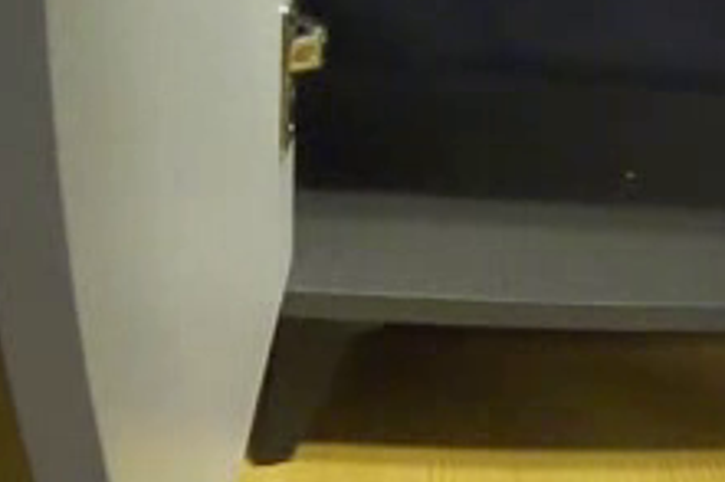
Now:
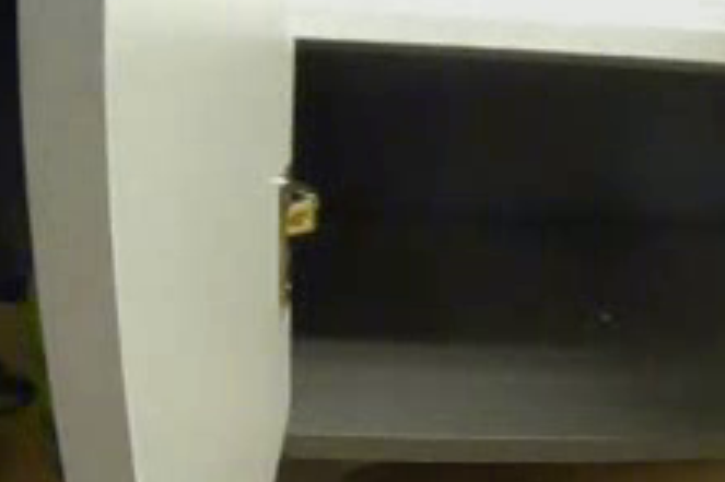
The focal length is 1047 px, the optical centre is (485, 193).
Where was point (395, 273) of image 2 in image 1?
[408, 121]
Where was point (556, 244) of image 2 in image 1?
[579, 104]
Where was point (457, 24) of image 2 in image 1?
out of view
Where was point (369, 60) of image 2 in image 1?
out of view
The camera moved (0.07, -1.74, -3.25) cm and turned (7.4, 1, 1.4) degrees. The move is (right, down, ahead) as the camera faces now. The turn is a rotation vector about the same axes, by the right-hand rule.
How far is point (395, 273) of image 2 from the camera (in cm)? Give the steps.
Same point in image 1: (408, 121)
Lens distortion: too large to triangulate
Depth: about 60.5 cm
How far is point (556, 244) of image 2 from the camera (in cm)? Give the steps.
Same point in image 1: (579, 104)
Lens distortion: too large to triangulate
Depth: about 66.4 cm
